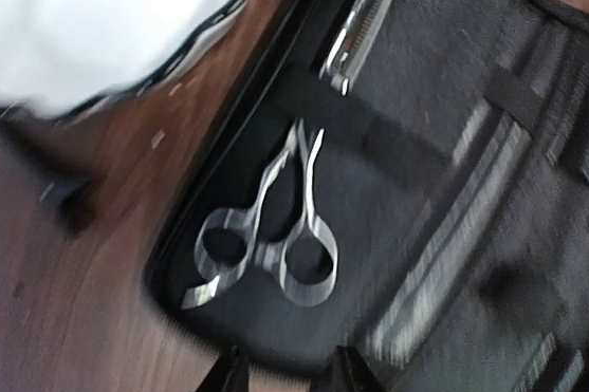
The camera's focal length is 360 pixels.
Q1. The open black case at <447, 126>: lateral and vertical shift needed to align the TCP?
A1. 6.4 cm to the right, then 5.1 cm up

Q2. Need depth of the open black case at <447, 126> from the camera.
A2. ~13.4 cm

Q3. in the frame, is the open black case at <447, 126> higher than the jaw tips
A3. yes

